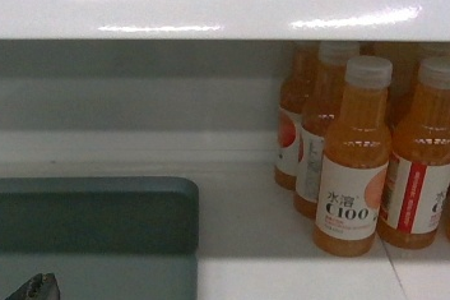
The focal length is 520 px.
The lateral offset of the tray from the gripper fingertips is 3.8 inches to the left.
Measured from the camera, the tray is 20.5 inches away.
